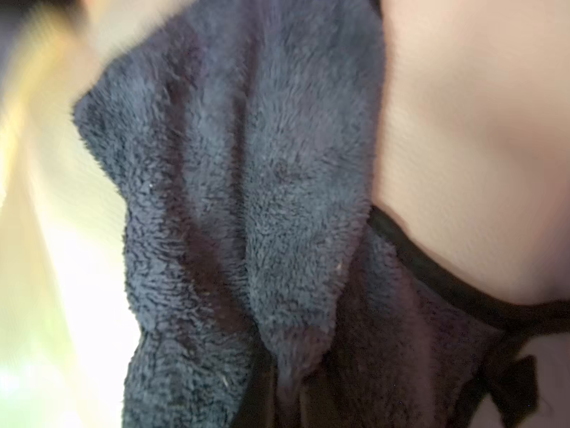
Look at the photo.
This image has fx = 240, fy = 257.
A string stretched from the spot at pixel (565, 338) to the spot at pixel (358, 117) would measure eleven centimetres.
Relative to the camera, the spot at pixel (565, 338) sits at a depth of nine centimetres.
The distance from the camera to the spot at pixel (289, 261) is nine centimetres.
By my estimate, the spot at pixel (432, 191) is ten centimetres from the camera.
